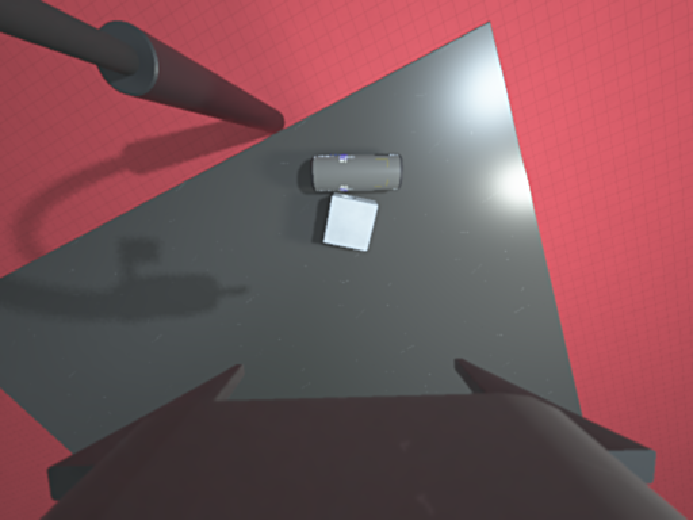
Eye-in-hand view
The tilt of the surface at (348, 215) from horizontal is 0 deg.
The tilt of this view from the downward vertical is 20 deg.
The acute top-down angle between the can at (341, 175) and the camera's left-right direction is 1 deg.
